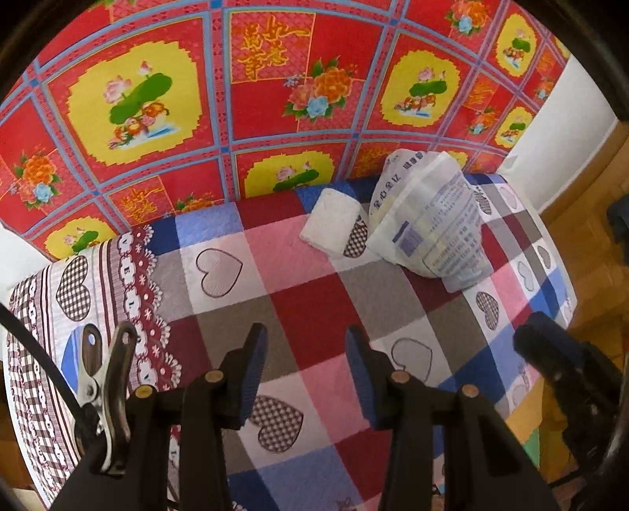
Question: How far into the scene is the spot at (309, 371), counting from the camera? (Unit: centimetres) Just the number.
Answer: 20

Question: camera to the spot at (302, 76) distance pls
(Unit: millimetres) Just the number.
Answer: 159

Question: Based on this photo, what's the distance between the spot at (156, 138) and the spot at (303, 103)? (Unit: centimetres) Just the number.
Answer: 14

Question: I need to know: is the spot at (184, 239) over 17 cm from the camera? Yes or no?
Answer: yes

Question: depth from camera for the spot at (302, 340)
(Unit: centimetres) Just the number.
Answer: 22

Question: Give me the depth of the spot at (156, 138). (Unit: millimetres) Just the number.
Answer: 161

